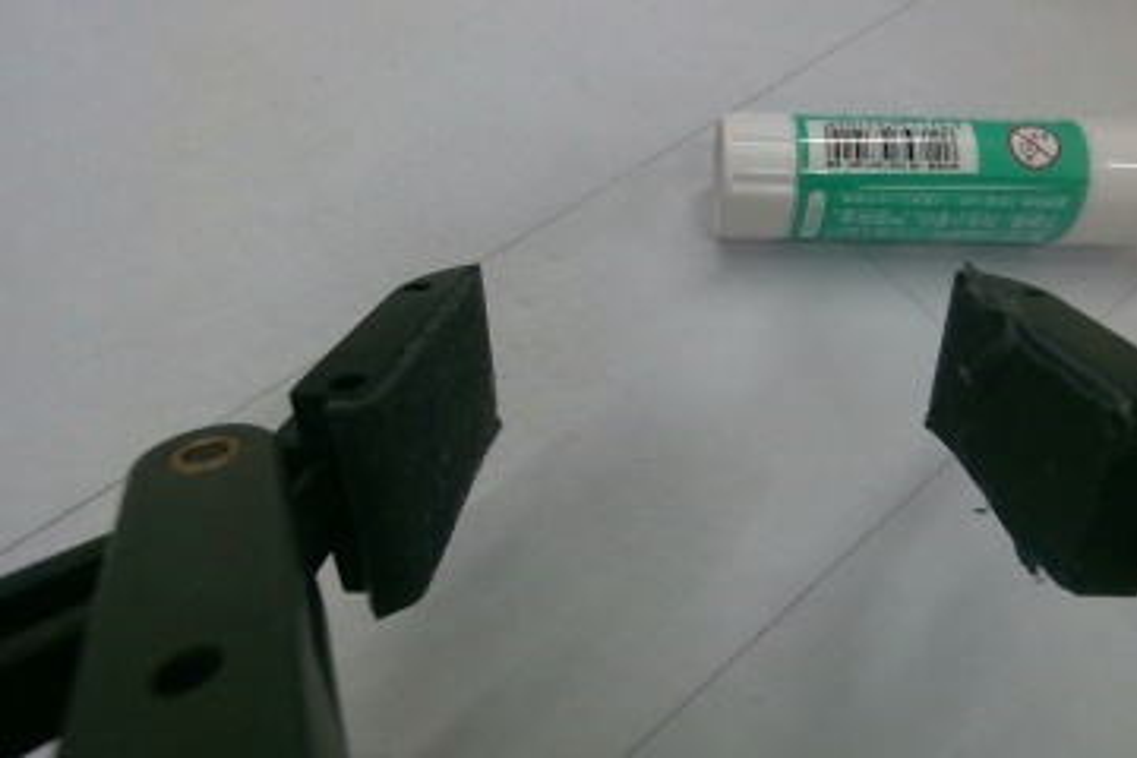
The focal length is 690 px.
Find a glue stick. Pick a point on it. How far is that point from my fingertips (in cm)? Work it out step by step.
Where the fingertips would meet: at (699, 349), depth ≈ 10.8 cm
Glue stick: at (825, 178), depth ≈ 13.1 cm
Ahead = object depth - fingertip depth = 13.1 - 10.8 = 2.3 cm
Right of the fingertips ≈ 2.5 cm
Down from the fingertips ≈ -3.4 cm
Distance = √(ahead² + right² + down²) = √(2.3² + 2.5² + (-3.4)²) = 4.8 cm
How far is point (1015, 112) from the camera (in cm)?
16.8
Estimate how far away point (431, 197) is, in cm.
15.3
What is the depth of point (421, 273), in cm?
14.5
